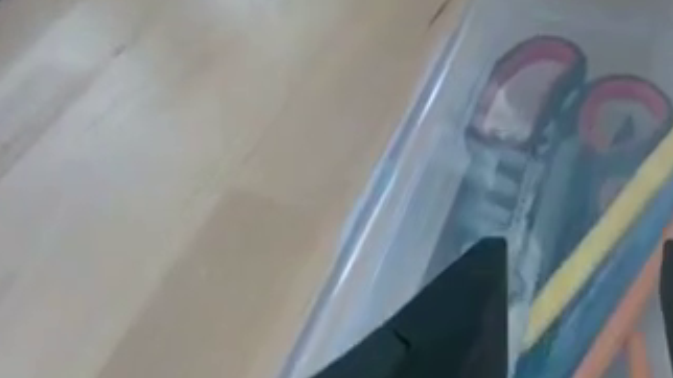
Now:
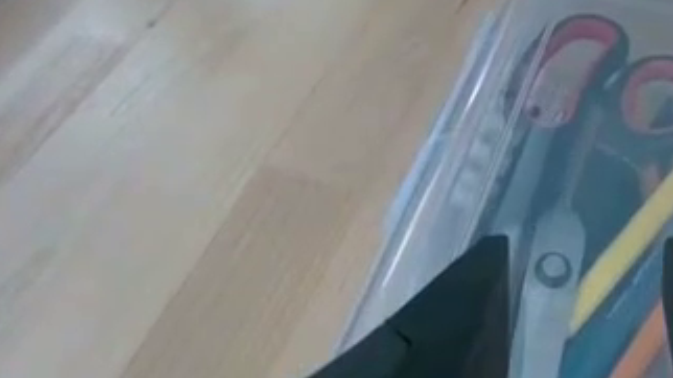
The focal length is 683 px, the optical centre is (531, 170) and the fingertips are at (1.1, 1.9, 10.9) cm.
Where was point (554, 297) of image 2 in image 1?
[513, 312]
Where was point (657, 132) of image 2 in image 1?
[614, 149]
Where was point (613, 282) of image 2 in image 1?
[567, 298]
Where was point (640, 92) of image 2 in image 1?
[598, 110]
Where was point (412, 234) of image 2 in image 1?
[356, 259]
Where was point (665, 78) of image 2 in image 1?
[623, 96]
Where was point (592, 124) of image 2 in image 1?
[549, 142]
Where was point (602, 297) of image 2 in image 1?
[556, 313]
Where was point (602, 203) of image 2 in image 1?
[557, 221]
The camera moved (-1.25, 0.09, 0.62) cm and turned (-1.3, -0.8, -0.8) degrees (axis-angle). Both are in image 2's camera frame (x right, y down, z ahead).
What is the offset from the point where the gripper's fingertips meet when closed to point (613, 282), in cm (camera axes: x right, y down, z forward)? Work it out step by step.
Same point in image 1: (567, 298)
Lens distortion: small
Corrected for the turn = (567, 298) rotated by (1.3, 0.8, 0.8) degrees = (575, 283)
Parallax in x = 575 - 613 = -38 px
Pixels from centre = 575 - 531 = 44 px
Depth = (focal length * move right - pixels from centre * move ahead) / parallax = (683 * (-1.25) - 44 * 0.62) / (-38) = (-853.75 - 27.28) / (-38) = -881.03 / (-38) = 23.2 cm
Right of the camera = (x - centre x) * depth / focal length = (613 - 531) * 23.2 / 683 = 2.8 cm
Down from the camera = (y - centre y) * depth / focal length = (282 - 170) * 23.2 / 683 = 3.8 cm
Offset = (right, down, depth) - fingertips = (2.8, 3.8, 23.2) - (1.1, 1.9, 10.9) = (1.7, 1.9, 12.3) cm
Would the fingertips close on that exact spot? no
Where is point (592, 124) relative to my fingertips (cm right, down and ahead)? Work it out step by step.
Same point in image 1: (549, 142)
Lens distortion: small
Corrected for the turn = (549, 142) rotated by (1.3, 0.8, 0.8) degrees = (559, 127)
Parallax in x = 559 - 592 = -33 px
Pixels from centre = 559 - 531 = 28 px
Depth = (focal length * move right - pixels from centre * move ahead) / parallax = (683 * (-1.25) - 28 * 0.62) / (-33) = (-853.75 - 17.36) / (-33) = -871.11 / (-33) = 26.4 cm
Right of the camera = (x - centre x) * depth / focal length = (592 - 531) * 26.4 / 683 = 2.4 cm
Down from the camera = (y - centre y) * depth / focal length = (124 - 170) * 26.4 / 683 = -1.8 cm
Offset = (right, down, depth) - fingertips = (2.4, -1.8, 26.4) - (1.1, 1.9, 10.9) = (1.3, -3.7, 15.5) cm
Would the fingertips close on that exact spot? no
